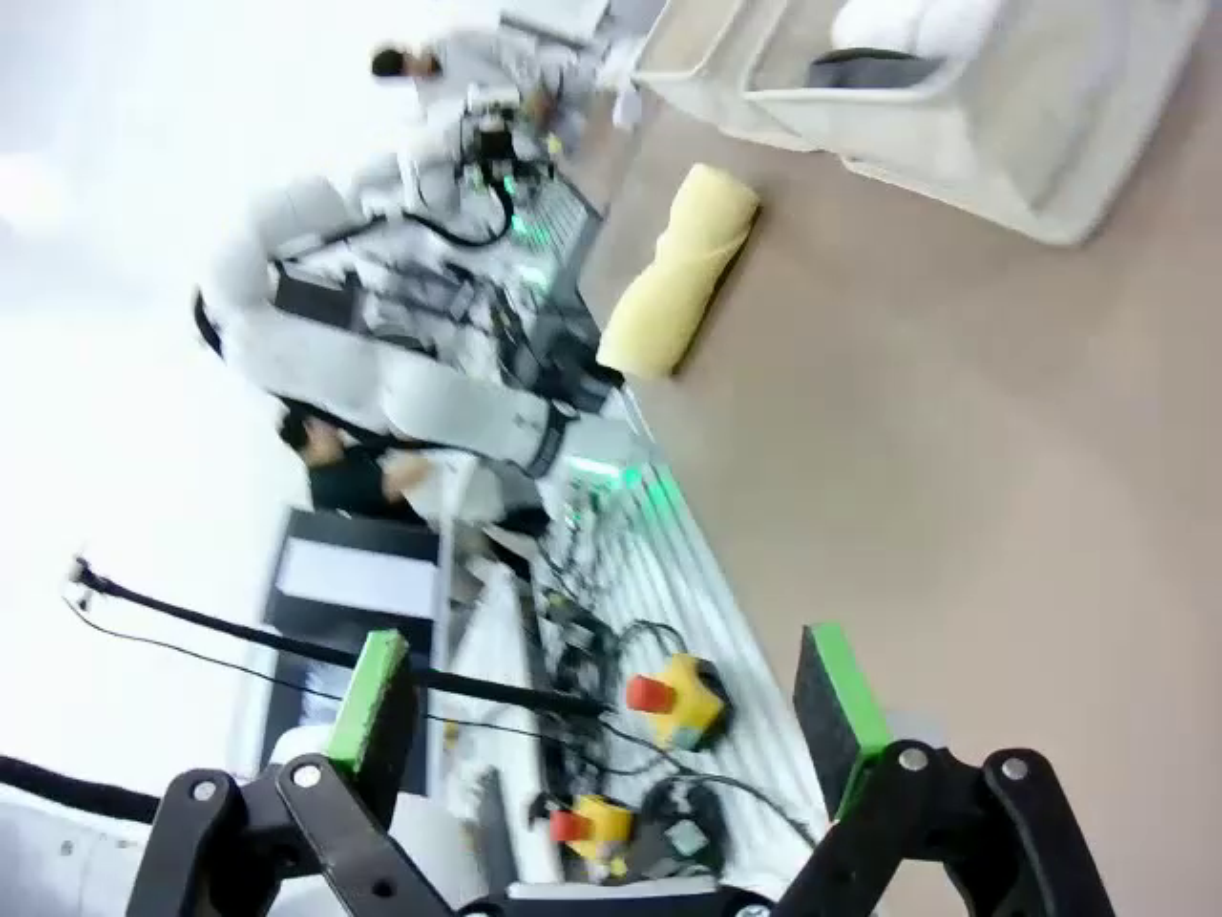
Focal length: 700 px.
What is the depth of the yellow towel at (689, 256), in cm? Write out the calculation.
True span ≈ 21.6 cm
Edges: (628, 371), (732, 176)
Span in pixels = √((732 − 628)² + (371 − 176)²) = 221 px
Depth = focal length × true span / span in pixels = 700 × 21.6 / 221 = 68.4 cm
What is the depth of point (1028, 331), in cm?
32.7
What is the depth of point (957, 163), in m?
0.302
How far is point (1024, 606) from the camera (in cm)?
28.7
